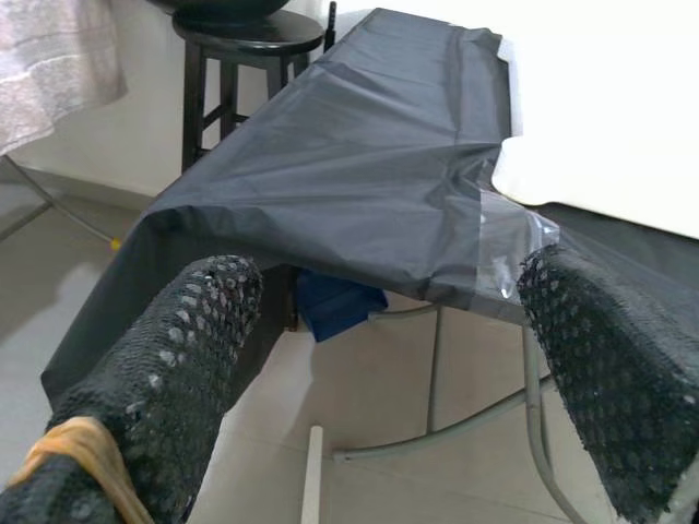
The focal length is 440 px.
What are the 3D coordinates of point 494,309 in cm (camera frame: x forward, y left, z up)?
(25.6, -8.3, -3.2)

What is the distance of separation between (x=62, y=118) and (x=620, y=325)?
92.6 cm

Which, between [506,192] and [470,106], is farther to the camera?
[470,106]

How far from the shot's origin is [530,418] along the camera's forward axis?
63.0cm

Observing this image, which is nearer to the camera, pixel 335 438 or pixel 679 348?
pixel 679 348

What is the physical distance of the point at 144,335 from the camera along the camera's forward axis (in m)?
0.068

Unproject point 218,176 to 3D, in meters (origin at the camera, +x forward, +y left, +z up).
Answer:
(0.311, 0.093, 0.056)

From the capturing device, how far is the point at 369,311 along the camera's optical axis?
3.666ft

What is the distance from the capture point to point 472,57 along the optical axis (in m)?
0.713

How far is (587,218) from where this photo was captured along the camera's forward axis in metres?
0.340

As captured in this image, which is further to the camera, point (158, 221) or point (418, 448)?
point (418, 448)

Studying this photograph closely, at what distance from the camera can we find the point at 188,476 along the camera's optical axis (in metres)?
0.068

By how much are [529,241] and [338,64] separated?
38.5 cm

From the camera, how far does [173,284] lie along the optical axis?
0.082 meters

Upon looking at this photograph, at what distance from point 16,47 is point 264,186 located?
0.620 metres

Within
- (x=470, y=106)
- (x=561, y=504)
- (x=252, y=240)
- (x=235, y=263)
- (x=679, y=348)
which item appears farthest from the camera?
(x=561, y=504)

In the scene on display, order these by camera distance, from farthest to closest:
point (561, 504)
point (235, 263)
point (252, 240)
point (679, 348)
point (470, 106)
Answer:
point (561, 504)
point (470, 106)
point (252, 240)
point (235, 263)
point (679, 348)

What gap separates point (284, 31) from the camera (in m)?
0.809

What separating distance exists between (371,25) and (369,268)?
700 mm

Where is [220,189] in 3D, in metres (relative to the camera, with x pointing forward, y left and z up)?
(0.298, 0.089, 0.044)

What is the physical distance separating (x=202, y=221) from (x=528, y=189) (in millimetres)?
240

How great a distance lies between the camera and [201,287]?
8.1cm

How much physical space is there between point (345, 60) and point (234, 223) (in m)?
0.403
